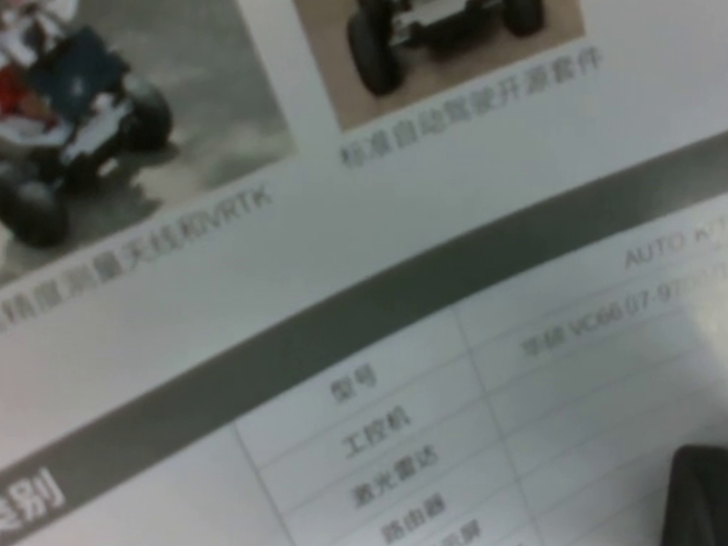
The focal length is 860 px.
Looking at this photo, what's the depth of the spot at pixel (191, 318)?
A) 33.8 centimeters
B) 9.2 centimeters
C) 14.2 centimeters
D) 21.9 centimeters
B) 9.2 centimeters

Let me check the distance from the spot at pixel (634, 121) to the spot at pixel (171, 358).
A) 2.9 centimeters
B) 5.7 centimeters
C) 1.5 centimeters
B) 5.7 centimeters

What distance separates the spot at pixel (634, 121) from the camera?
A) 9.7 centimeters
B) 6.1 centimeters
A) 9.7 centimeters

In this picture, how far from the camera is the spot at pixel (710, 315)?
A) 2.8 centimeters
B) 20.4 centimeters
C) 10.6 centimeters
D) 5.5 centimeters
C) 10.6 centimeters

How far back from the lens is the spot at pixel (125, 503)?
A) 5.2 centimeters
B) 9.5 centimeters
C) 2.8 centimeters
B) 9.5 centimeters

